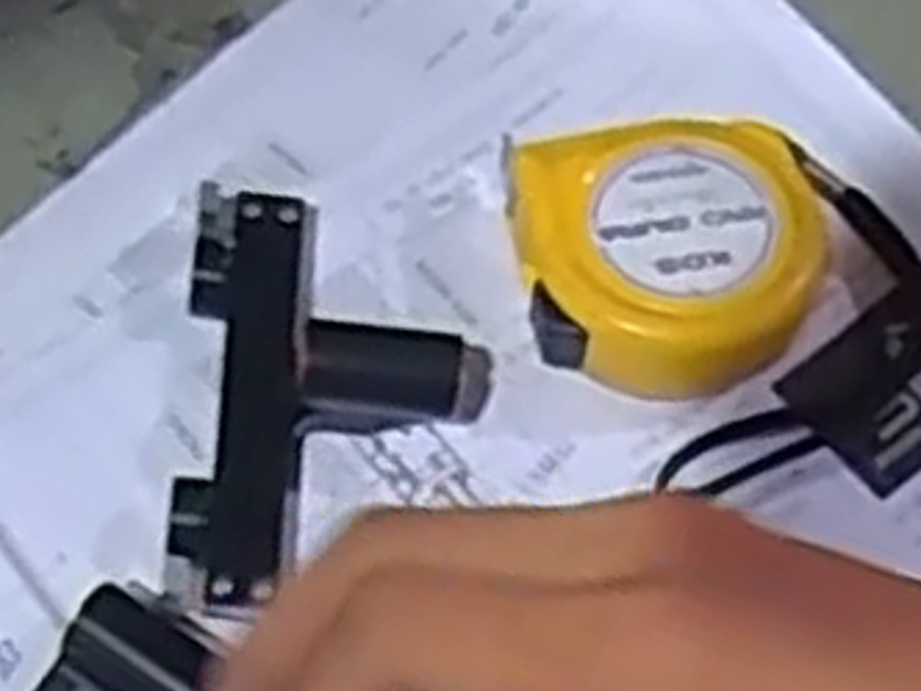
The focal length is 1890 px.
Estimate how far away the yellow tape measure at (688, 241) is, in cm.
45.6
